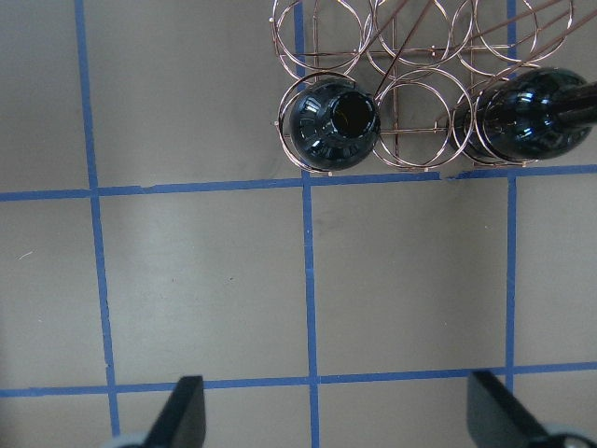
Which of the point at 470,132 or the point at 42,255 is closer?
the point at 470,132

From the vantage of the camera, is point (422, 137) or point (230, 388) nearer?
point (422, 137)

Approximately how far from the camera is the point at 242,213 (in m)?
0.499

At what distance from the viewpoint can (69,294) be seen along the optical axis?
20.02 inches

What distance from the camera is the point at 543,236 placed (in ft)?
1.655

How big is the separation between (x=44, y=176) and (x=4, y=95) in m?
0.100

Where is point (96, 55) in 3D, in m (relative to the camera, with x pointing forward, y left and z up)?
(0.478, 0.231, 0.184)

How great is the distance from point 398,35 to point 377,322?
330 millimetres

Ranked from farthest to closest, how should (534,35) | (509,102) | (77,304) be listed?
(77,304) → (534,35) → (509,102)

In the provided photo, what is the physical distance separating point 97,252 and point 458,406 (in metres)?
0.472

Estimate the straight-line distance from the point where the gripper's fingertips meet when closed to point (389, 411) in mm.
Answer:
417

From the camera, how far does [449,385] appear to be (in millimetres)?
524

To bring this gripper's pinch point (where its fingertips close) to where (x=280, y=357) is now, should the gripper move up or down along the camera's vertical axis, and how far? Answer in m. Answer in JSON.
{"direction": "down", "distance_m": 0.104}

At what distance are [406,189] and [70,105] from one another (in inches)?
15.47

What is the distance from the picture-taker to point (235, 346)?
518 millimetres

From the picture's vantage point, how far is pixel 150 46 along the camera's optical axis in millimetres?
478

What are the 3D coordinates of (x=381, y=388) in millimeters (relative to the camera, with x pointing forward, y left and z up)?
(524, -94, -204)

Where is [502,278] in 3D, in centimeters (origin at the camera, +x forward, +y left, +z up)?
(51.0, -23.5, -6.8)

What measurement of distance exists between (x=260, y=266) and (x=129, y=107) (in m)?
0.234

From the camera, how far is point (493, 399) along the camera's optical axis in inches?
4.88

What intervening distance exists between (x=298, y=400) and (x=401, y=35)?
0.444 meters

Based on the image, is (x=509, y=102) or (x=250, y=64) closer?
(x=509, y=102)

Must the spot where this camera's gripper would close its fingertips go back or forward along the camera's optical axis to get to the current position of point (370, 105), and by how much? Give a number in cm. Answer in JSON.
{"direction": "forward", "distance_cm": 8.0}

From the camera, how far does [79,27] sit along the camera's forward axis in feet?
1.557

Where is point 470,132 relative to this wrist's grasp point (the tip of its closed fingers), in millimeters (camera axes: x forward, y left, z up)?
(219, -135, 138)

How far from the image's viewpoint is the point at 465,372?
1.716 feet

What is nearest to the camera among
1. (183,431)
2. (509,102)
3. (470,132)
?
(183,431)
